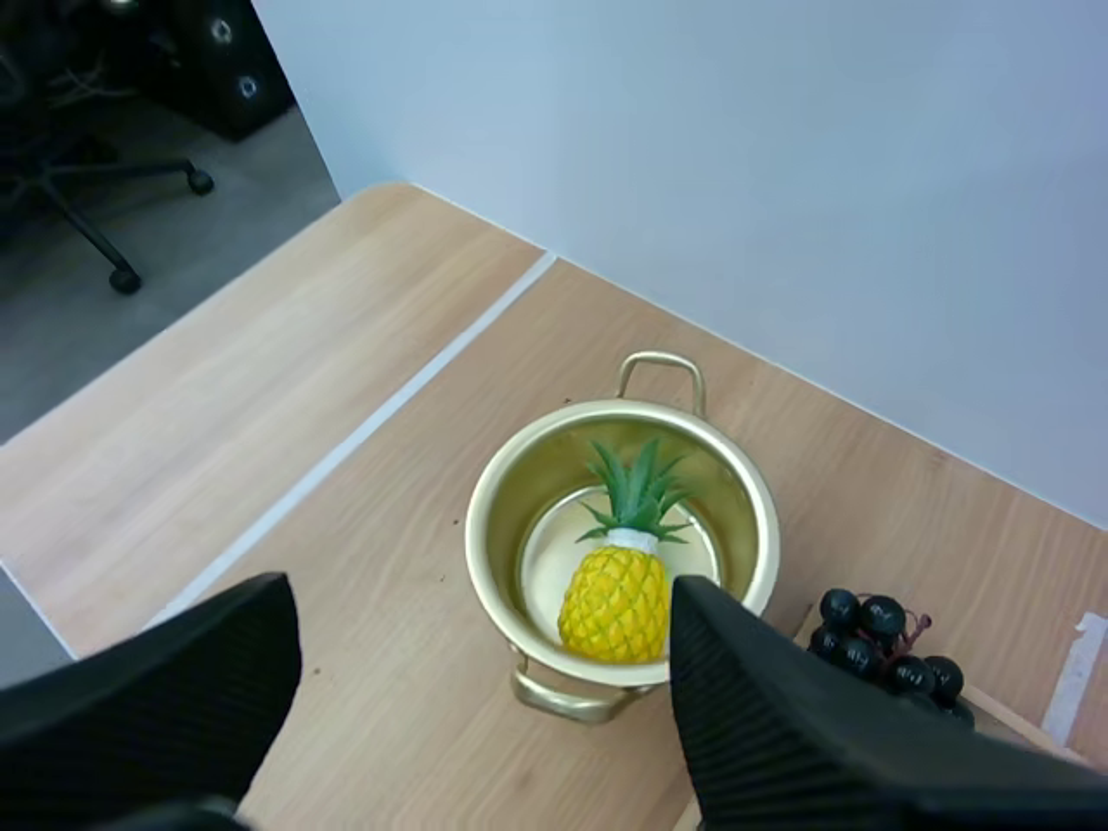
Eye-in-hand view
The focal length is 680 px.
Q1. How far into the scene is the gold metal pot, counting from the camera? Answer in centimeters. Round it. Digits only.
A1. 42

